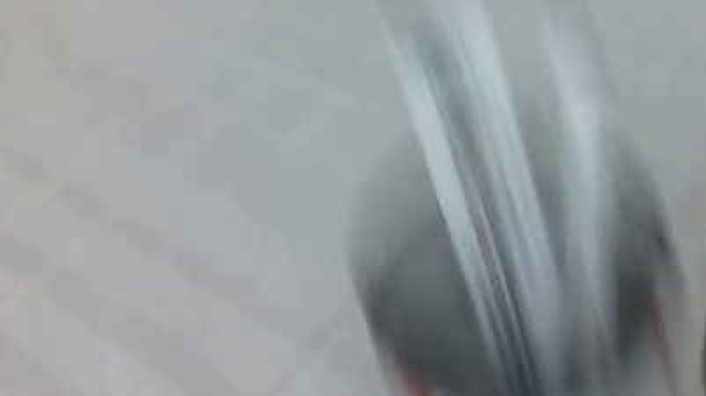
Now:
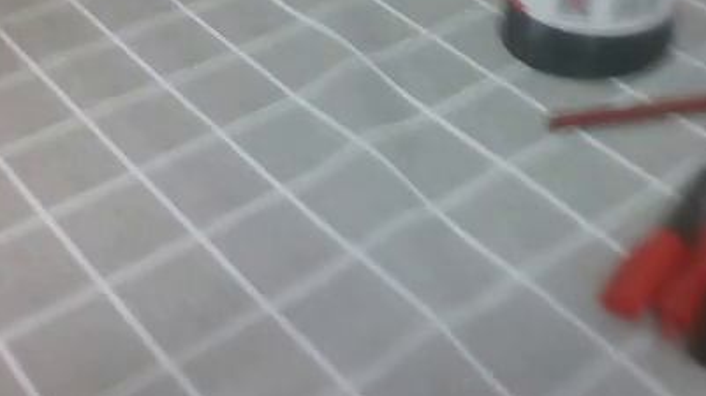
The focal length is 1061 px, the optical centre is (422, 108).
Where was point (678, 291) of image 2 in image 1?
out of view
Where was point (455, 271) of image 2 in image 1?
out of view
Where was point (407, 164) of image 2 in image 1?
out of view
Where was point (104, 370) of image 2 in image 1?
out of view
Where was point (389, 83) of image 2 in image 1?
out of view
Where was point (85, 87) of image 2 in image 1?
out of view
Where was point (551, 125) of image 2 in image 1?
out of view
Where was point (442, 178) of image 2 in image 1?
out of view
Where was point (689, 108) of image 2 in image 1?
out of view
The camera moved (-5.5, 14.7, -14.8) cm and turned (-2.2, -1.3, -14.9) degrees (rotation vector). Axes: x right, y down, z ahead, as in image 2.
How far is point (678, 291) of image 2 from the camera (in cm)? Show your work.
Same point in image 1: out of view, so can't triangulate
Depth ≈ 36.9 cm
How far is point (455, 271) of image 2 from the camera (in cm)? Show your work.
Same point in image 1: out of view, so can't triangulate
Depth ≈ 38.9 cm
